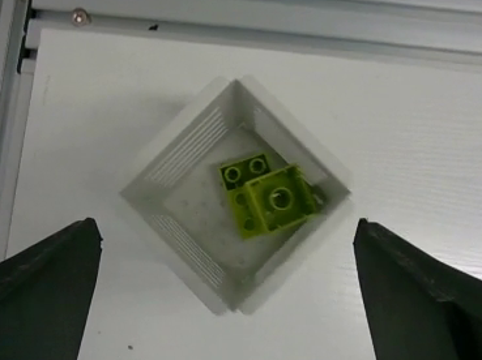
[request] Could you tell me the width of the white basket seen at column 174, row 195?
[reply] 8.4 cm.
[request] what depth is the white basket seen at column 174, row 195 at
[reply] 33.0 cm.
